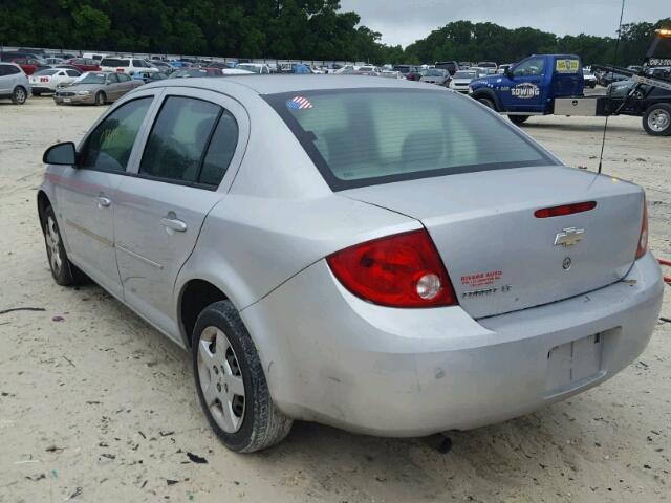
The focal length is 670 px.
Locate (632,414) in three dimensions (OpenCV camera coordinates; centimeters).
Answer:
(148, 81, 332)

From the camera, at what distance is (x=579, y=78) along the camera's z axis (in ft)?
62.5

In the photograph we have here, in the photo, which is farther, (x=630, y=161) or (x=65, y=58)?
(x=65, y=58)

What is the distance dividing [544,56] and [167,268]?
18182 millimetres

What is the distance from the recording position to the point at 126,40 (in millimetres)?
69562

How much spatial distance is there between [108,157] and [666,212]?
21.7ft

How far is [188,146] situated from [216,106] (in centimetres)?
27

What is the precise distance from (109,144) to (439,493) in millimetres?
2822

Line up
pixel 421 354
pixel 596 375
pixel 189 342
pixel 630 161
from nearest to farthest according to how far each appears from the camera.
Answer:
pixel 421 354 < pixel 596 375 < pixel 189 342 < pixel 630 161

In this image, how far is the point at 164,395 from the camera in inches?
136

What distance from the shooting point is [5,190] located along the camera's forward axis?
362 inches

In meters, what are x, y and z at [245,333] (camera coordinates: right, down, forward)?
(-0.36, 0.33, 2.66)

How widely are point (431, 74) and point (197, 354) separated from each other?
135 feet

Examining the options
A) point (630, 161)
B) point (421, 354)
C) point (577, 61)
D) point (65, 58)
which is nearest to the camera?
point (421, 354)

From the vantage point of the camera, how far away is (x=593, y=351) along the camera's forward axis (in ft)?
8.42

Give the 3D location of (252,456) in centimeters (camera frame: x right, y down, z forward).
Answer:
(-37, 90, 292)

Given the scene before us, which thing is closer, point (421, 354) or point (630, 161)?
point (421, 354)

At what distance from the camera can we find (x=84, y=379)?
11.9 ft

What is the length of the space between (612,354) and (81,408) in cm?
248

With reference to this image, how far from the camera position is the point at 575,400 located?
345 centimetres

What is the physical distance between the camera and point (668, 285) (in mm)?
5238

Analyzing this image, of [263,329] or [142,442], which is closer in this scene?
[263,329]

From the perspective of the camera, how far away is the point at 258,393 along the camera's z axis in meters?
2.64
